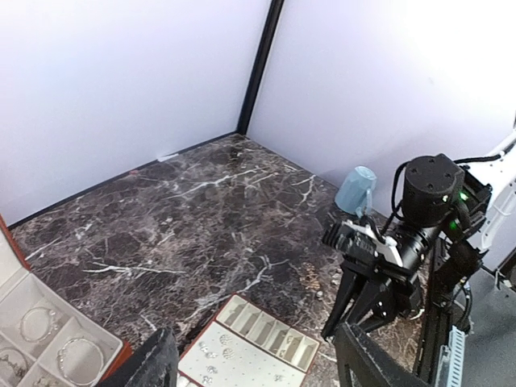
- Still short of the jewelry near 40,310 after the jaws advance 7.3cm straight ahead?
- Yes
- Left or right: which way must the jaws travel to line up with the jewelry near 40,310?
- From what I can see, left.
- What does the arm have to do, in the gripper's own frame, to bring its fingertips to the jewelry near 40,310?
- It's 30.1cm to the left, 18.0cm down and 13.2cm forward.
